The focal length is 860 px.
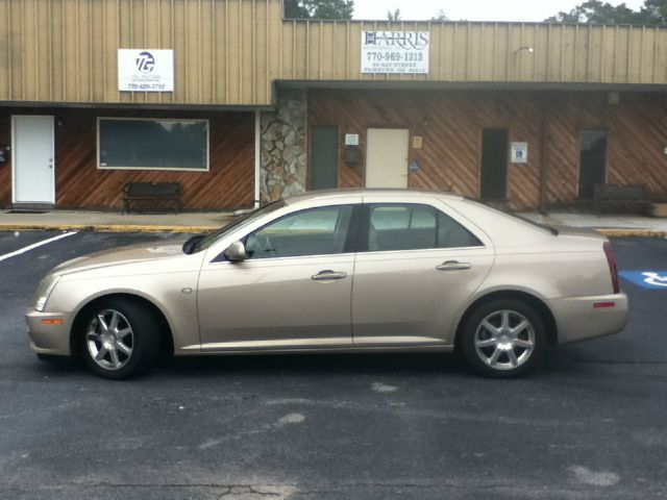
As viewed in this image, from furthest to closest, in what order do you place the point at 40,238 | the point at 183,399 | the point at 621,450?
the point at 40,238
the point at 183,399
the point at 621,450

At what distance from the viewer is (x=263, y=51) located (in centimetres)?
1806

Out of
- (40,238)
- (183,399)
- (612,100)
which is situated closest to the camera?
(183,399)

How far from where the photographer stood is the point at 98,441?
5.31 metres

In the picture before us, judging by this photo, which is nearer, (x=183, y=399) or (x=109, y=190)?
(x=183, y=399)

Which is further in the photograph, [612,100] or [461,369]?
[612,100]

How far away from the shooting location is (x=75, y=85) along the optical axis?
18031 millimetres

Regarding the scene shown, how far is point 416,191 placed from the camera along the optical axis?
705 cm

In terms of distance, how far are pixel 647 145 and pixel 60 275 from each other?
16533 mm

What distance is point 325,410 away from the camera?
233 inches

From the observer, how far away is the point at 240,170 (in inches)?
779

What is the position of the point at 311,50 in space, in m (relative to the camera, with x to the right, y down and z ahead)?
(-0.47, -4.15, 17.97)

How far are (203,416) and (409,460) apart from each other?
5.05 feet

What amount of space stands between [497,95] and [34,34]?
10.2 metres

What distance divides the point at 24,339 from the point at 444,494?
194 inches

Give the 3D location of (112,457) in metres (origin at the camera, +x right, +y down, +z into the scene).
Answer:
(-1.29, 1.21, 5.03)

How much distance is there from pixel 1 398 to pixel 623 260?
9.84 metres

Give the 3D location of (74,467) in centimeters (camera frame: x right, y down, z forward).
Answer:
(-146, 123, 489)

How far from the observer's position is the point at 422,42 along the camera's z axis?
18.0 metres

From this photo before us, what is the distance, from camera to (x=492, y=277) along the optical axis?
21.6 feet

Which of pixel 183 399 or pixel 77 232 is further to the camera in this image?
pixel 77 232

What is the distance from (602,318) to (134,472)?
3.75 metres

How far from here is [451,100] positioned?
19.9 m
